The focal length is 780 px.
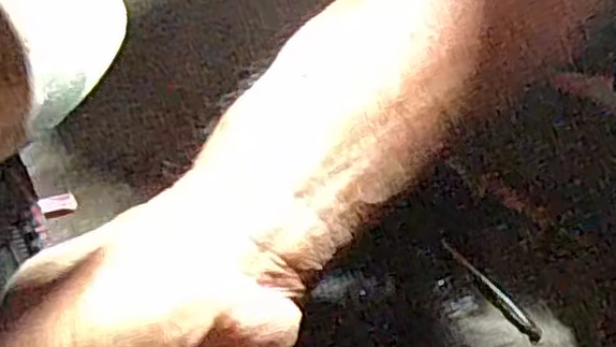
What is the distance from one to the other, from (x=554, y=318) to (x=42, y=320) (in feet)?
1.45

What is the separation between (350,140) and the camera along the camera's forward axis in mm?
258

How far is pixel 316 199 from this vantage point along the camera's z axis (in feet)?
0.82

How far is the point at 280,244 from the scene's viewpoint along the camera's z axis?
0.24 metres

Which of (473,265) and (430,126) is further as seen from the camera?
(473,265)

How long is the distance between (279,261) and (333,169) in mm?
35

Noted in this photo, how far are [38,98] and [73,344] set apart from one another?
0.238ft

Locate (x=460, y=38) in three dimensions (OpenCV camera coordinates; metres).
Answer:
(0.056, -0.049, 0.283)

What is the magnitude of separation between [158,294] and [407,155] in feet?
0.33

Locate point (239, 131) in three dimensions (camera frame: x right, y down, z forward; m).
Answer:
(-0.022, -0.013, 0.250)

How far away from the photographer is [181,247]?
0.23 meters

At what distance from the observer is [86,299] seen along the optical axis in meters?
0.21

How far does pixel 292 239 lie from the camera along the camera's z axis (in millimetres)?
245

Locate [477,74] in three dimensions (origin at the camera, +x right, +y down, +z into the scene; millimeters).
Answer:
(63, -37, 288)

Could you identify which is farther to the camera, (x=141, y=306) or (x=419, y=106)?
(x=419, y=106)

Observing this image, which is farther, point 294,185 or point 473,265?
point 473,265

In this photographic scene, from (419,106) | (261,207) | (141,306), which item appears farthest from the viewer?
(419,106)

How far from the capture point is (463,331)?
22.68 inches

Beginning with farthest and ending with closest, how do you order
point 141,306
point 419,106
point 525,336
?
point 525,336 → point 419,106 → point 141,306

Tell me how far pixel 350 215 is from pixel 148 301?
0.07 metres

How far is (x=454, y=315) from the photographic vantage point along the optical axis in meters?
0.58

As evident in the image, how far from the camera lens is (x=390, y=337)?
578 mm

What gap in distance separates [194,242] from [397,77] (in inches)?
3.65
